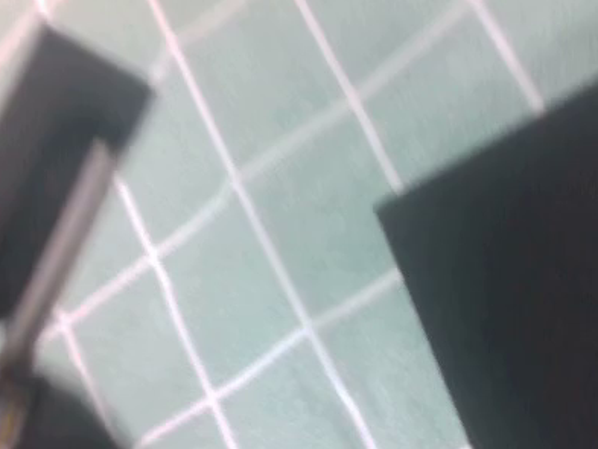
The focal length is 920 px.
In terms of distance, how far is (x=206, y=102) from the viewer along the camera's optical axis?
1.087ft

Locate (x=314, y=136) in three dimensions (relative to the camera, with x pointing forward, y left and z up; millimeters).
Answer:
(302, -5, 29)

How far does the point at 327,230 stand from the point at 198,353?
6.3cm

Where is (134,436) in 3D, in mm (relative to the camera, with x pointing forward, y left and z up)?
(317, 56, -73)

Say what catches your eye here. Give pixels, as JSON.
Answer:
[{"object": "bracket", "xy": [12, 297]}]

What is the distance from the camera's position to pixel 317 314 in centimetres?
28.9

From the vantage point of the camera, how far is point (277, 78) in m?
0.315

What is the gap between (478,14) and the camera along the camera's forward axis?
0.276 meters

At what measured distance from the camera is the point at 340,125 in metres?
0.297

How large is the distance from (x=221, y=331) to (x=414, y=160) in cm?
8.6

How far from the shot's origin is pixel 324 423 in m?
0.280

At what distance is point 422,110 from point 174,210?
9.9 centimetres

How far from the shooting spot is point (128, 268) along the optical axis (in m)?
0.337

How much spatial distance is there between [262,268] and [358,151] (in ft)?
0.163

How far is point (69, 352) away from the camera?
34.6 cm
